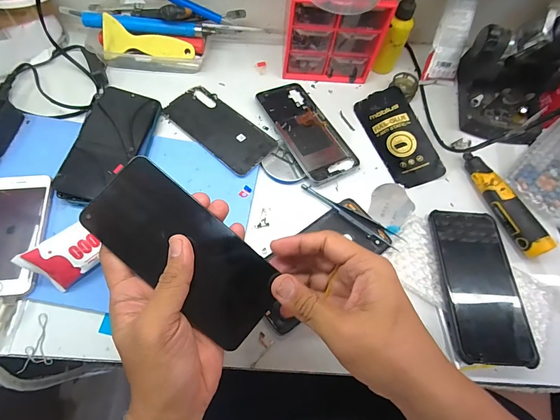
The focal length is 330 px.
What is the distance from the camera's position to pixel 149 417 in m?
0.214

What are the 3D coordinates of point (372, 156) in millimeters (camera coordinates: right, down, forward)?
(121, -71, 441)

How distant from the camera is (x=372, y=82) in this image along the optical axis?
0.496 metres

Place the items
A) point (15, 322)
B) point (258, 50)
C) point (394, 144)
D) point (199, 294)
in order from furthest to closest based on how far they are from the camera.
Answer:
point (258, 50) → point (394, 144) → point (15, 322) → point (199, 294)

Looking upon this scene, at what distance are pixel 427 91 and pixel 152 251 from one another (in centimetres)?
45.8

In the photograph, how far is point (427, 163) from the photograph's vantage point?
0.440 metres

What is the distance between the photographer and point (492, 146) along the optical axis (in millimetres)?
473

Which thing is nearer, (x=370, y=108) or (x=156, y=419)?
(x=156, y=419)

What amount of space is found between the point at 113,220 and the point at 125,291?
0.056 metres

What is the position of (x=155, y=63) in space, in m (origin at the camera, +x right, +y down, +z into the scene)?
(-0.180, -0.212, 0.460)

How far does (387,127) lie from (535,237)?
8.44 inches

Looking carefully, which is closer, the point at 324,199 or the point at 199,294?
the point at 199,294

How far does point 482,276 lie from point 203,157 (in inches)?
13.82

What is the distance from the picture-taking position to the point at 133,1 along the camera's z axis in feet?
1.515

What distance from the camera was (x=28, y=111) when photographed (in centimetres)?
41.7

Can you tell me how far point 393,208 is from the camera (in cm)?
41.0

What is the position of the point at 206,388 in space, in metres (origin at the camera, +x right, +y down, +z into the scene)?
(-0.055, 0.133, 0.239)

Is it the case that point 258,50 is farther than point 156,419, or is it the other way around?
point 258,50

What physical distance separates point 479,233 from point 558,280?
0.097 meters

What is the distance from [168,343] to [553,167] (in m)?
0.516

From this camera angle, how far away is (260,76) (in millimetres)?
483

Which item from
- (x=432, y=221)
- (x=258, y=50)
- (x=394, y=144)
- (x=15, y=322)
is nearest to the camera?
(x=15, y=322)

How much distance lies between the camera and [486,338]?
0.334 m
